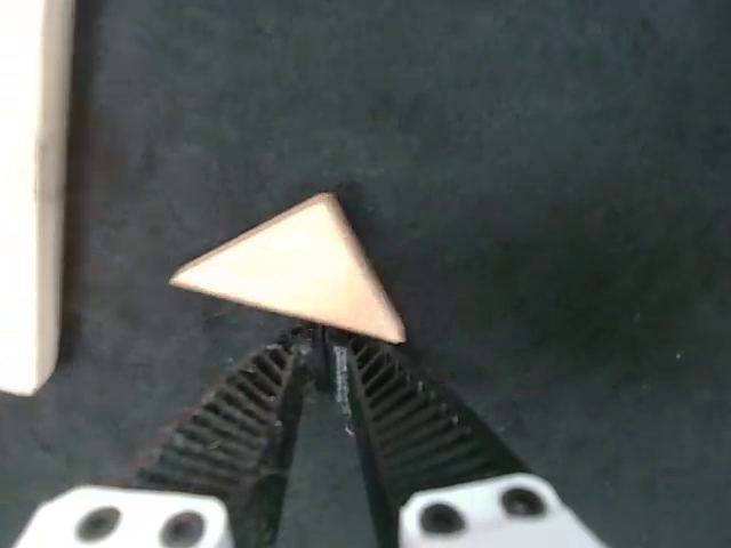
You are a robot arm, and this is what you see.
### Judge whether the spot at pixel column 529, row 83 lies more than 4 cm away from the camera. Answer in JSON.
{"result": true}

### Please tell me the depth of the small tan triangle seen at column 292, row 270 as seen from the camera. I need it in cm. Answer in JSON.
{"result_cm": 10.6}

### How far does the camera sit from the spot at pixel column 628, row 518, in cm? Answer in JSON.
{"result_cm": 13.9}

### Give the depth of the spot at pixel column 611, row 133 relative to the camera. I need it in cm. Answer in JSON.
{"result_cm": 9.5}

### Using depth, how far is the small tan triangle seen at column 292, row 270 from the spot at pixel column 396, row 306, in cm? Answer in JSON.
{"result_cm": 2.4}

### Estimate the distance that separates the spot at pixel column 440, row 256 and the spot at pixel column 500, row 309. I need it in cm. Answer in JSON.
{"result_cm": 1.8}

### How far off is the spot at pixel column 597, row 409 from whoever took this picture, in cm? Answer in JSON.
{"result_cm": 12.3}

